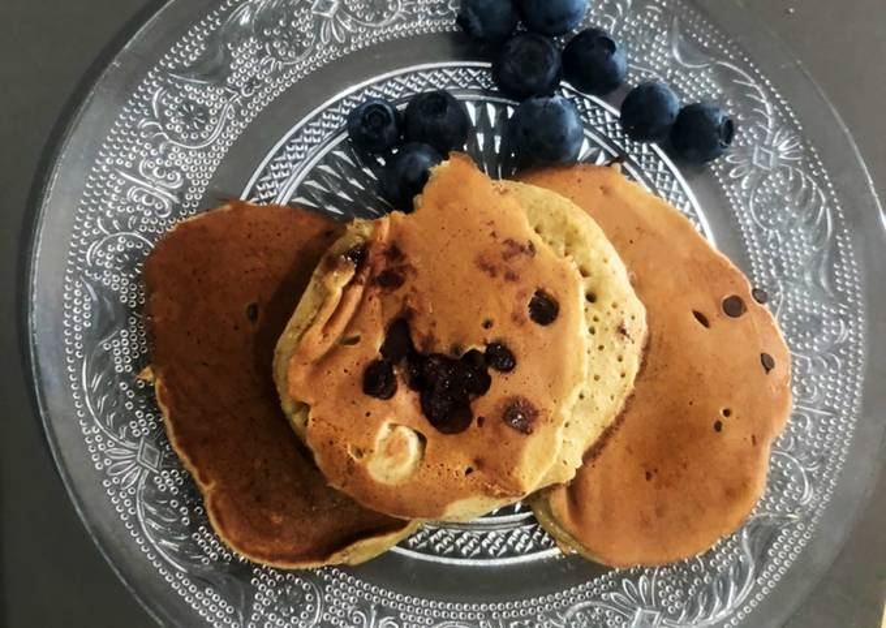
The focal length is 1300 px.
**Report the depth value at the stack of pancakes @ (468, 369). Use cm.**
27.7 cm

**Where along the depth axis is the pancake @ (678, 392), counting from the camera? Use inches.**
11.5 in

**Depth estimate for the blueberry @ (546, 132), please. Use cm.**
29.7 cm

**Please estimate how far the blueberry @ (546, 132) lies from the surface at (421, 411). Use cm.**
7.1 cm

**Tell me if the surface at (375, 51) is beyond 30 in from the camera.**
nope

